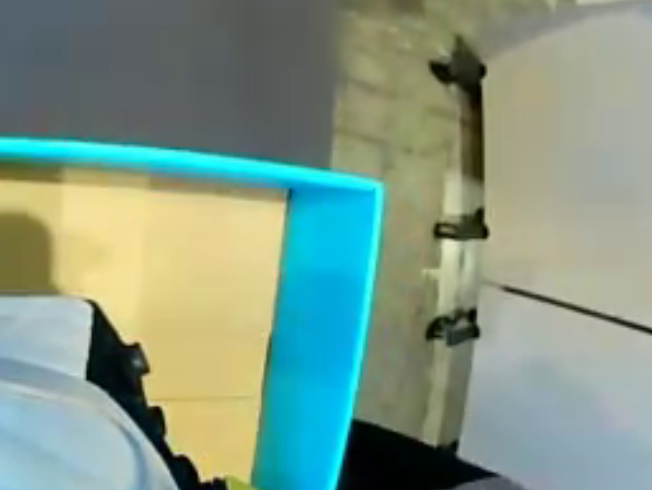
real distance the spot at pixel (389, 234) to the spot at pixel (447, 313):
15.7 inches
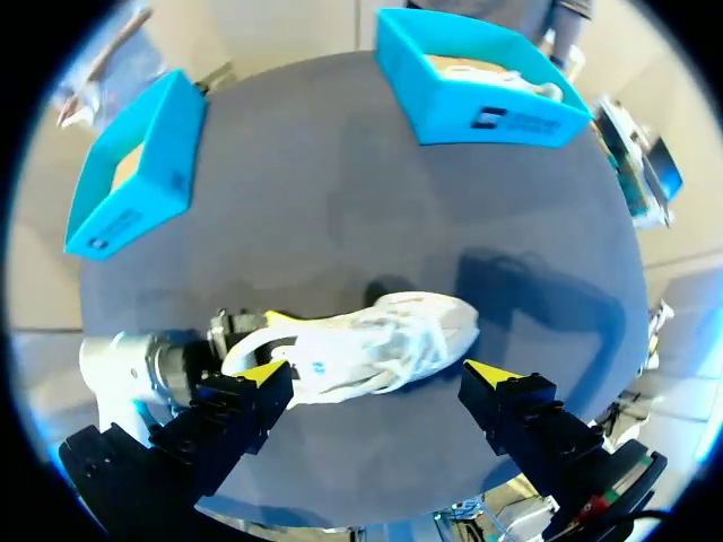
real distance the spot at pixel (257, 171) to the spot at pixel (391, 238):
9.5 inches
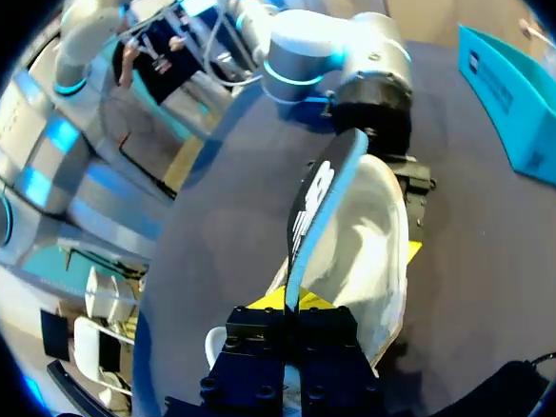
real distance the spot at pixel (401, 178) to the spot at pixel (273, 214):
6.8 inches
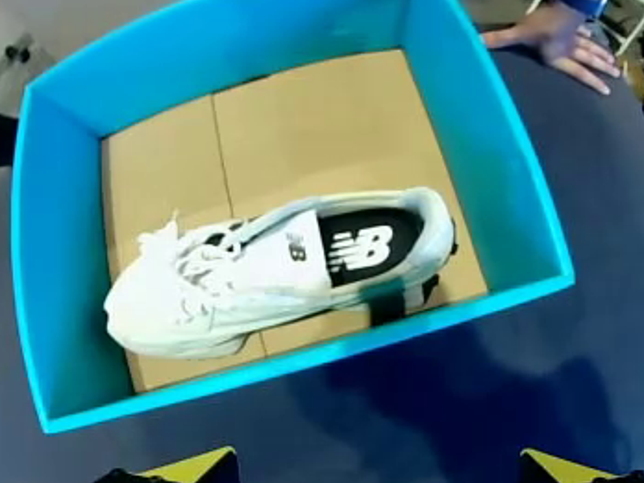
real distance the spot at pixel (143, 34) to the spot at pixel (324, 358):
12.0 inches
